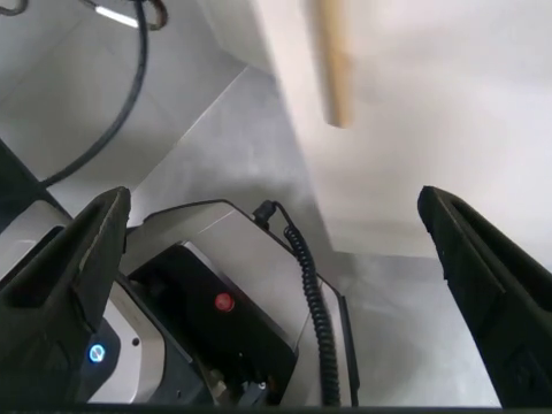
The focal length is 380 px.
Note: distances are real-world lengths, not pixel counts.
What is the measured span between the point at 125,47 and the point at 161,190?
0.342 metres

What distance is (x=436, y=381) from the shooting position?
26.70 inches

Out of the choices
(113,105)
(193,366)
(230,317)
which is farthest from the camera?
(113,105)

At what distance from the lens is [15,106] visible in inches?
24.75

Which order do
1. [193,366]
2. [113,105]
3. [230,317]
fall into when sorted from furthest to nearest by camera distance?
[113,105], [230,317], [193,366]

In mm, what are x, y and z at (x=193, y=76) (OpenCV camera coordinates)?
(-196, -310, 875)

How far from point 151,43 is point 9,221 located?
0.492 m

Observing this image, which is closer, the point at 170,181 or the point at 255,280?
the point at 255,280

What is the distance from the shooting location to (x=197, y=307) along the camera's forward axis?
577 mm

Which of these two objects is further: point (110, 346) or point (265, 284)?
point (265, 284)

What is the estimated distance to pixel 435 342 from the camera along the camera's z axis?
696 millimetres

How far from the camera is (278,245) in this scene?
57.7cm

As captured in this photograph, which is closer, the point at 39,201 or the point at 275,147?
the point at 39,201

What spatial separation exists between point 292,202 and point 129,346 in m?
0.522

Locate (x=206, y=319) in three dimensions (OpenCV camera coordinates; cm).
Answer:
(-10.7, 17.2, 56.7)

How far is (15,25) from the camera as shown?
0.562m

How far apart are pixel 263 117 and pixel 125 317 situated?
63.2cm

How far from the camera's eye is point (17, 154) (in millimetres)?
678

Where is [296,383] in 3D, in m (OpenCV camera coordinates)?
(0.026, 0.236, 0.502)

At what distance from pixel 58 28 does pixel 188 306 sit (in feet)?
1.701

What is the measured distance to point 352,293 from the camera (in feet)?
2.473

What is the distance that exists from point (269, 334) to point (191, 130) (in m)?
0.595

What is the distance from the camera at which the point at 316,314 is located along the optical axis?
0.510 meters
